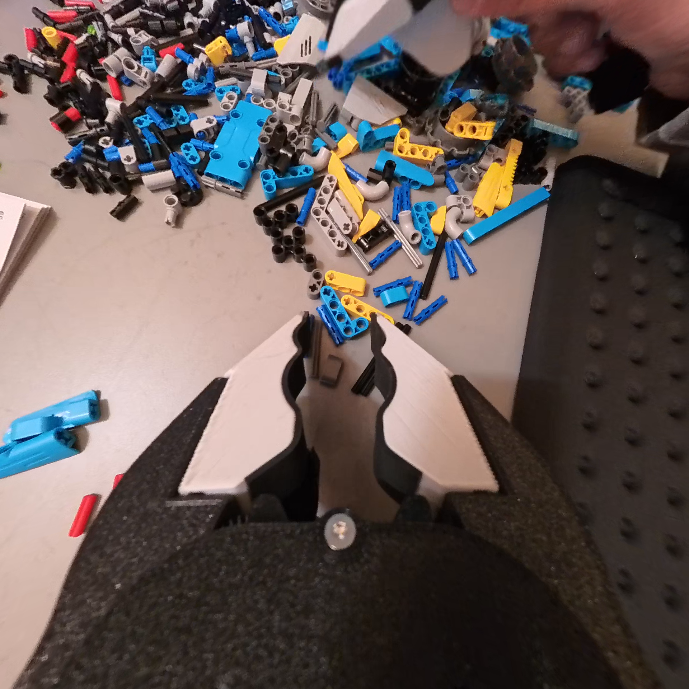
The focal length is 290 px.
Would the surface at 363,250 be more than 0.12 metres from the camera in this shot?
yep
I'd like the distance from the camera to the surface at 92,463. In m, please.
0.132
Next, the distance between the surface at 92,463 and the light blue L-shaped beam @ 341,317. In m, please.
0.136
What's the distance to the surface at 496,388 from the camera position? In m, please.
0.163
